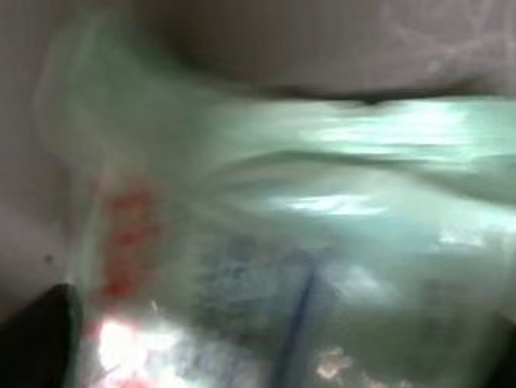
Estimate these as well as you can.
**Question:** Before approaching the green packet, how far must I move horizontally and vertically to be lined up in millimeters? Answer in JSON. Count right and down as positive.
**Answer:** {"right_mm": 12, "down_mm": -16}

